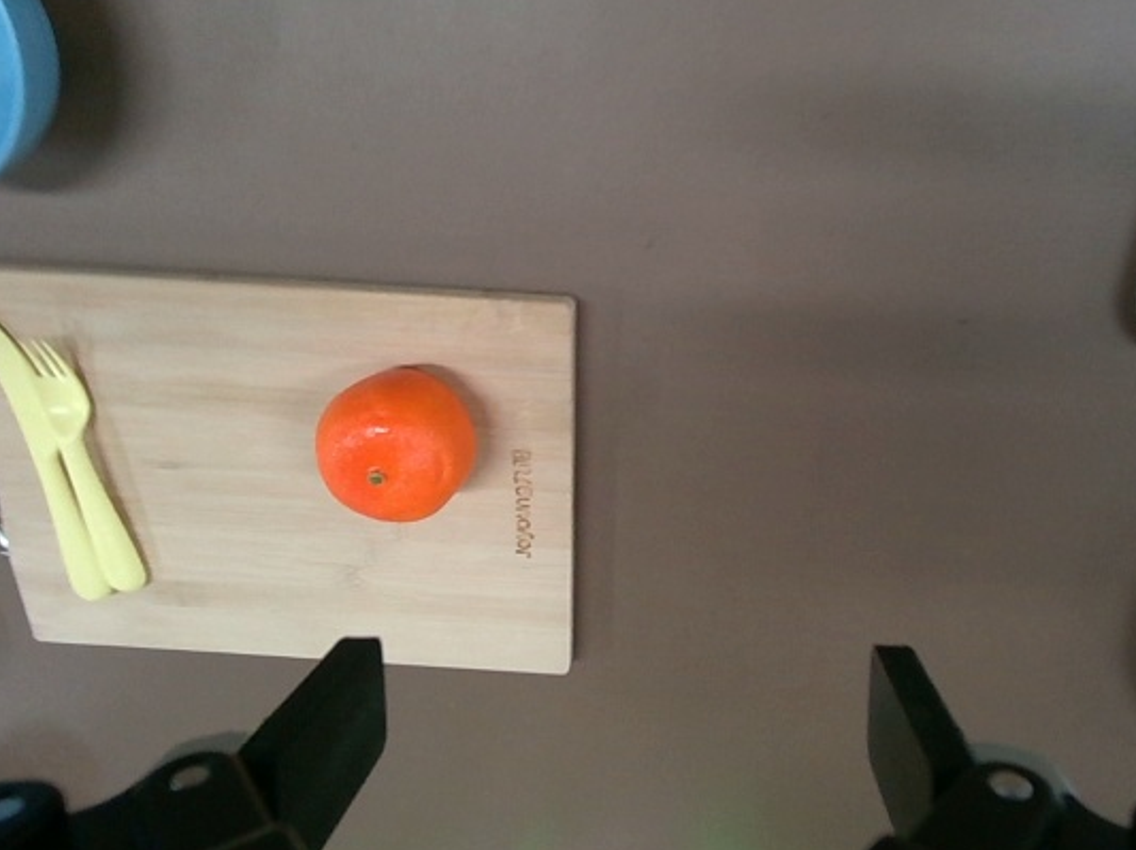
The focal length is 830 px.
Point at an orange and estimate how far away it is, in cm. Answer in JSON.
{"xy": [397, 442], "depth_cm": 38.6}
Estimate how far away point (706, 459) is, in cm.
46.2
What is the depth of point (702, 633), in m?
0.51
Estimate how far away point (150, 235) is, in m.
0.42
